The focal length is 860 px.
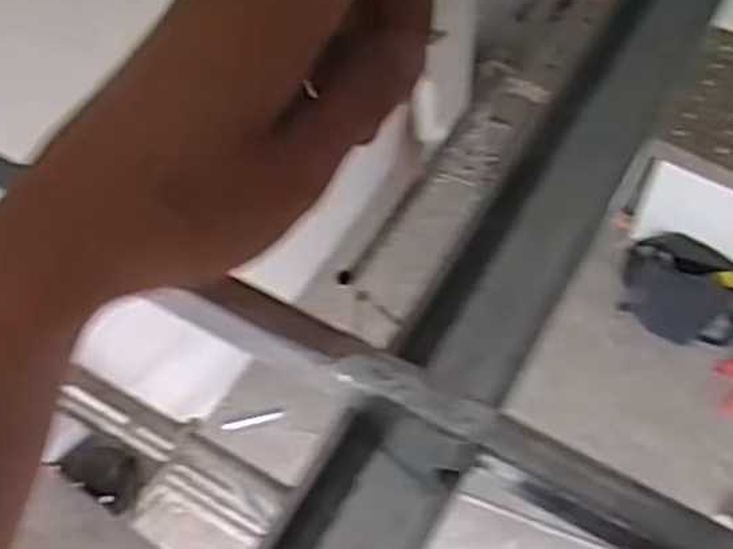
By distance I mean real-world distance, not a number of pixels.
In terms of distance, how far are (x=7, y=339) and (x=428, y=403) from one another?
4.77 inches

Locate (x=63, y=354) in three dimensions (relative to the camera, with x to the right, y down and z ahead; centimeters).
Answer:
(-9.0, 2.4, 26.2)

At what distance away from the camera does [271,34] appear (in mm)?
227

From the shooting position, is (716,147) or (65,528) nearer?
(65,528)

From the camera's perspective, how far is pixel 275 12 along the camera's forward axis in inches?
8.96

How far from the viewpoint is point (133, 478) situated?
5.101ft

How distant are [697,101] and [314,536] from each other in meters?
1.83

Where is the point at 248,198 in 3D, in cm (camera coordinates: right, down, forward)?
(-3.2, -2.0, 23.3)

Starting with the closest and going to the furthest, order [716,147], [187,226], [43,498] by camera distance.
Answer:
[187,226] → [43,498] → [716,147]

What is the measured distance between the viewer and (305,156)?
0.24 meters

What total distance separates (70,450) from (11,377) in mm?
1373

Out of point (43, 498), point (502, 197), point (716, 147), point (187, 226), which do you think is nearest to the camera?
point (187, 226)

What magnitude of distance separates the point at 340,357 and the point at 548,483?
75mm

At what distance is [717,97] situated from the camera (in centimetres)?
187.7

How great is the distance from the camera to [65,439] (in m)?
1.52

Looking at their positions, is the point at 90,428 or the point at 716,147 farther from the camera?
the point at 716,147

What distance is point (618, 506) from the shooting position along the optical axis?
248 mm

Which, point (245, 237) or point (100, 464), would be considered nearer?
point (245, 237)

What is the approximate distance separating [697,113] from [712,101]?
1.64 inches

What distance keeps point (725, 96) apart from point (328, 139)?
1852 mm

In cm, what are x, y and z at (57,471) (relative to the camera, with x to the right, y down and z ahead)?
(-53.4, 34.1, 151.4)

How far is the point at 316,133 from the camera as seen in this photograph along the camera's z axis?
0.24m

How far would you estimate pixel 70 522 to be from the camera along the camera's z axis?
4.977 ft
